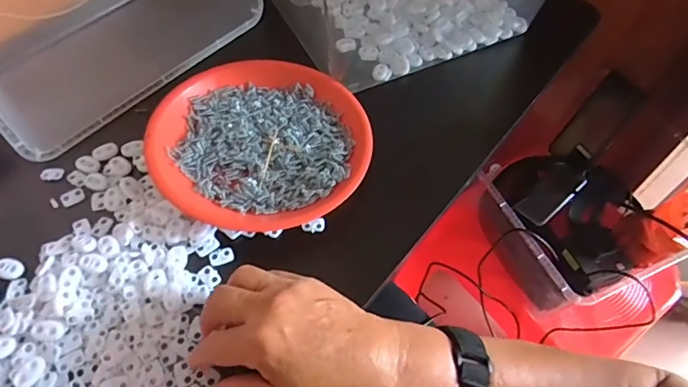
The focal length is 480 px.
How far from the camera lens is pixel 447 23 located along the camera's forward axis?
54.8cm

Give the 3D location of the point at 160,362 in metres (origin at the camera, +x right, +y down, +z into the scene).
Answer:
(-0.132, 0.121, 0.345)

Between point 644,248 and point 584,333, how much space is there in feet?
0.481

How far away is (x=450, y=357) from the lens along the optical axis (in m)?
0.315

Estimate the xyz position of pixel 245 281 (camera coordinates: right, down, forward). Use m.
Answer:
(-0.068, 0.061, 0.331)

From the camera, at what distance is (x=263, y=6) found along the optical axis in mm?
550

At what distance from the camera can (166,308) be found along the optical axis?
1.192 feet

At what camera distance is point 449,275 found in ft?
2.310

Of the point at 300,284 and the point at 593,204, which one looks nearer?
the point at 300,284

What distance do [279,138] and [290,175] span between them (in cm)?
4.1

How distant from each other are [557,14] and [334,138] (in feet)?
1.043

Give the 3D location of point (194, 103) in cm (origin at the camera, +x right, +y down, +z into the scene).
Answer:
(-14.3, -8.6, 45.9)

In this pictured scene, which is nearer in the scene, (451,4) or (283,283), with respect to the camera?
(283,283)

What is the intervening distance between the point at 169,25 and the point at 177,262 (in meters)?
0.353

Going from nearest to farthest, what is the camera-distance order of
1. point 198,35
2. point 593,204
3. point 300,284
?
1. point 300,284
2. point 198,35
3. point 593,204

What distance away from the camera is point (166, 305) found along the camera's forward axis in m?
0.364

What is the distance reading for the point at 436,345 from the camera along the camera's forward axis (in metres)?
0.319

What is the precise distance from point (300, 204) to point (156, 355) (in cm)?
15.7

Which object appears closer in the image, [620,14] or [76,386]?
[76,386]

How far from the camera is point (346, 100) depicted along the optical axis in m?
0.462

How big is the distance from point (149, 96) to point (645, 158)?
0.688 meters

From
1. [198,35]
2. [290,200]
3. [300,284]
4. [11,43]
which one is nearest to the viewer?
[300,284]

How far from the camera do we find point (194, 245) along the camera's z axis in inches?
15.56
